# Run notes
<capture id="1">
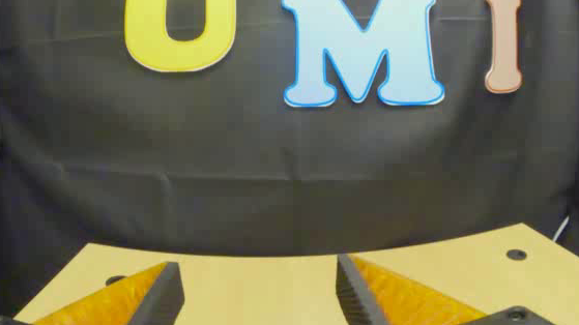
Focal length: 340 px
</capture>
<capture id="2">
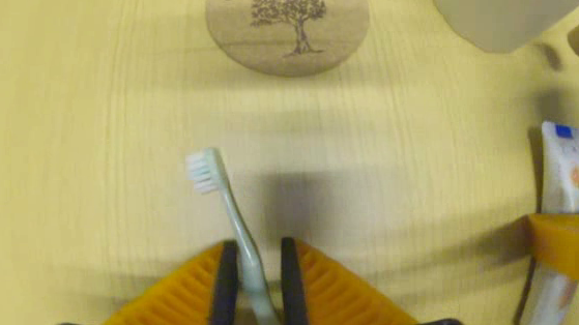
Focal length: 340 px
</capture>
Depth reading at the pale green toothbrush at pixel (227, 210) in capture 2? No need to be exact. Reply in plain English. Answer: 154 millimetres, roughly.
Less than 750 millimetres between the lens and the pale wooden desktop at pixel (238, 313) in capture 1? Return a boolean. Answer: True
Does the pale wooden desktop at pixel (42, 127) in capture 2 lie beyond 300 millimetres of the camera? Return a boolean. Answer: False
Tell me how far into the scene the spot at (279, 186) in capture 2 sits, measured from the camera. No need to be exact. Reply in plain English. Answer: Its depth is about 159 millimetres.
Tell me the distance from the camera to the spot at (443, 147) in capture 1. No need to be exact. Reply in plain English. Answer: I'd estimate 819 millimetres.
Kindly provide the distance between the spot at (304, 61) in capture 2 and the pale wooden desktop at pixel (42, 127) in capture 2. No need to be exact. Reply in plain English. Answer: Estimated: 159 millimetres.
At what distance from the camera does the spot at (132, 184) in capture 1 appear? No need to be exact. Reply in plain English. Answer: Somewhere near 811 millimetres.
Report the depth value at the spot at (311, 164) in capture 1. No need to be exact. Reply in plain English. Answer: Maybe 826 millimetres.
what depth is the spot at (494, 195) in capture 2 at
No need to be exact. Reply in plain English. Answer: Looks like 164 millimetres.
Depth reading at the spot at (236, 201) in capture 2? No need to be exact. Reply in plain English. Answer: Somewhere near 157 millimetres.
